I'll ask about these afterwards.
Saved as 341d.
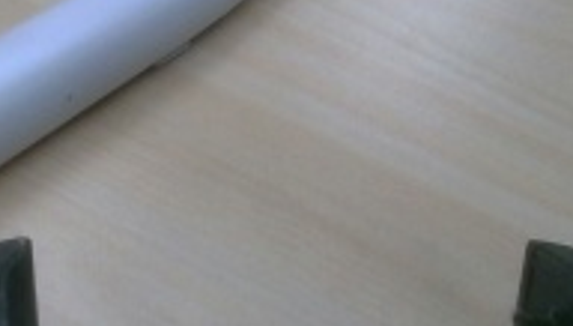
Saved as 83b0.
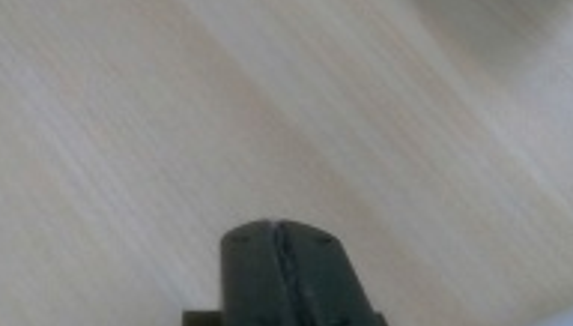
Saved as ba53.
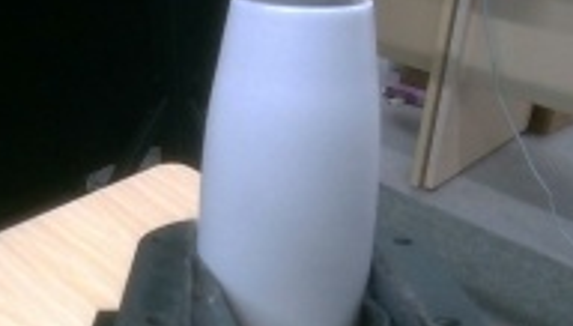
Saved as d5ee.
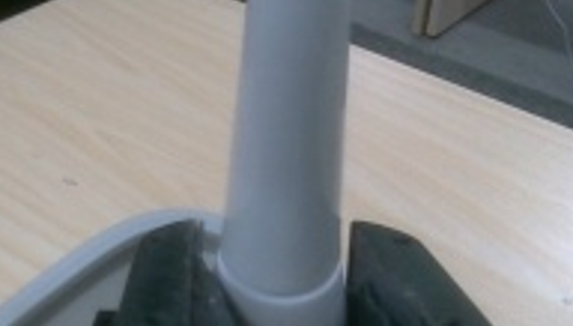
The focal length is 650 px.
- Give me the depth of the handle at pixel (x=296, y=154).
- It's roughly 8.1 cm from the lens.
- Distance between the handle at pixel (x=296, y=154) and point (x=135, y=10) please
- I get 43.5 cm.
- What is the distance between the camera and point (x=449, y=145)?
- Its depth is about 37.1 cm.
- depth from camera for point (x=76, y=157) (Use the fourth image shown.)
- The depth is 34.8 cm.
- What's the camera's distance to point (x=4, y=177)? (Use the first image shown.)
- About 15.4 cm.
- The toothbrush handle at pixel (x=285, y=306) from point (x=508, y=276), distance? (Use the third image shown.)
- 189.2 cm
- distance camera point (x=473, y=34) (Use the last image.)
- Its depth is about 213.6 cm.
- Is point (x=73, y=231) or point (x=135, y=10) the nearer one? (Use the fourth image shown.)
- Point (x=73, y=231) is nearer.
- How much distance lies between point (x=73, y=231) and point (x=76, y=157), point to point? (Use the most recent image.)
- approx 5.9 cm
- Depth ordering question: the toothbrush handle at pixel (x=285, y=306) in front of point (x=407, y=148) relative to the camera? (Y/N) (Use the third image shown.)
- Y
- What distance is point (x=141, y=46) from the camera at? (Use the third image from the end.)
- Estimated at 16.2 cm.
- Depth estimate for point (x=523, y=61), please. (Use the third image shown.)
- Roughly 183.9 cm from the viewpoint.
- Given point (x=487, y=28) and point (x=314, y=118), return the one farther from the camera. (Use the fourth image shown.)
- Point (x=487, y=28) is more distant.
